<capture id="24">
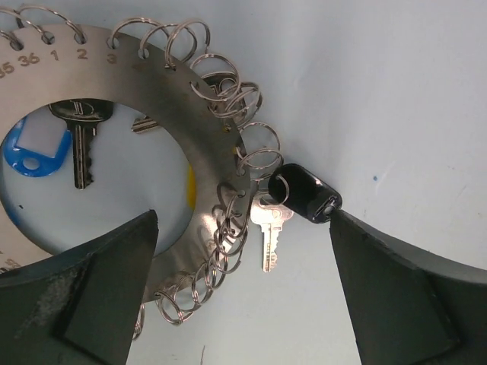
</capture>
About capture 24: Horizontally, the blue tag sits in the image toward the left.
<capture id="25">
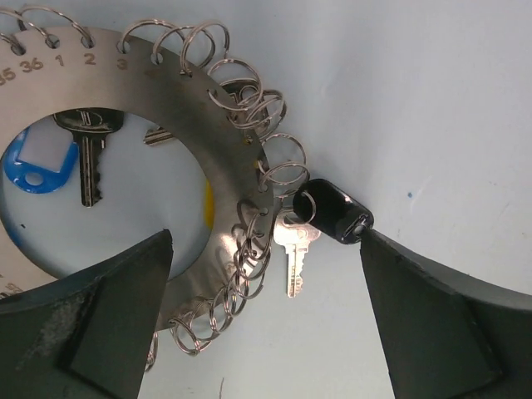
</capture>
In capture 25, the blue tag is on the left.
